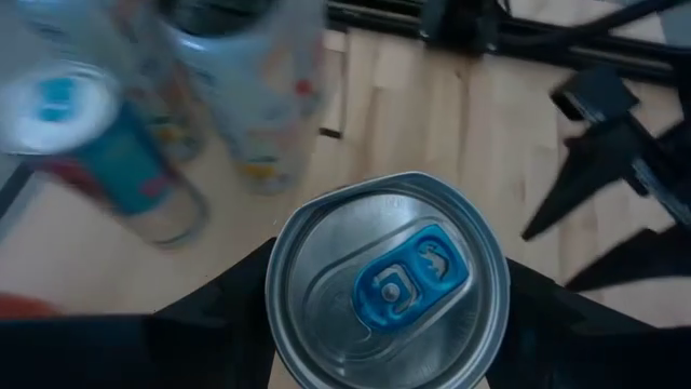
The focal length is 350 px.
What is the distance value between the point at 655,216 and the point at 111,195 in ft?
1.97

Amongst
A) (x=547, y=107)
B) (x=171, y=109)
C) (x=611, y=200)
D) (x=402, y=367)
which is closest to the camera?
(x=402, y=367)

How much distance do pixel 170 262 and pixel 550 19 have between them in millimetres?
698

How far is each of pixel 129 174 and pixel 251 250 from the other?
11.1 cm

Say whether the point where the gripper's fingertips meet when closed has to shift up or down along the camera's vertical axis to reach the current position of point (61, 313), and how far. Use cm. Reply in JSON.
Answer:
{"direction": "down", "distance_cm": 6.2}

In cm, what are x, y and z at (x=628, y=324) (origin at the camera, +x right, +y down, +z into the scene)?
(4.9, 2.2, 6.0)

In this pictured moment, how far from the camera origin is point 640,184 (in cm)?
22.3

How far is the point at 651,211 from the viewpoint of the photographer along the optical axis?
0.46 meters

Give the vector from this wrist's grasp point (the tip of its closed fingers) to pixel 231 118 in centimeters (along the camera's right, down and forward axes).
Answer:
(-7.6, -6.4, 8.7)

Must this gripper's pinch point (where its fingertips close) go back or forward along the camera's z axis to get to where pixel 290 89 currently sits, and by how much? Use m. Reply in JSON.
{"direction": "forward", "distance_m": 0.094}

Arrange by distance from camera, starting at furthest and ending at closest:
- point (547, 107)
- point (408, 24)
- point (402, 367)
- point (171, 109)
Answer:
point (408, 24) → point (547, 107) → point (171, 109) → point (402, 367)

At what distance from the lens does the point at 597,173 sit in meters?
0.21

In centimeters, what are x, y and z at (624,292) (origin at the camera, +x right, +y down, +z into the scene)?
(33.0, 11.2, 41.2)

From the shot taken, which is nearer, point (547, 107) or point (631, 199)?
point (631, 199)

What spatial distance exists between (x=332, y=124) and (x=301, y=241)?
0.43 meters

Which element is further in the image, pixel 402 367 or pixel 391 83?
pixel 391 83

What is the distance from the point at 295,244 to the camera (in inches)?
3.24

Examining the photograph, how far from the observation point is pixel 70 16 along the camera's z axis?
0.17 m

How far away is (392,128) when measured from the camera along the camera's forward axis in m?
0.50

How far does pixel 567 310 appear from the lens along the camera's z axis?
0.208 feet

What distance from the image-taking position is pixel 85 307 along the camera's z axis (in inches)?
9.58

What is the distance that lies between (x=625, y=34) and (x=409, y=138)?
0.44m

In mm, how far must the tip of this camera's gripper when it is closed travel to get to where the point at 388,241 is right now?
30

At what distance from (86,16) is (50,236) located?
7.14 inches

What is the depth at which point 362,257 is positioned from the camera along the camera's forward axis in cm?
8.0

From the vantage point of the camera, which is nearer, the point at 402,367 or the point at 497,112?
the point at 402,367

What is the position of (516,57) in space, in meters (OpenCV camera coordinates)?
(0.277, -0.230, 0.569)
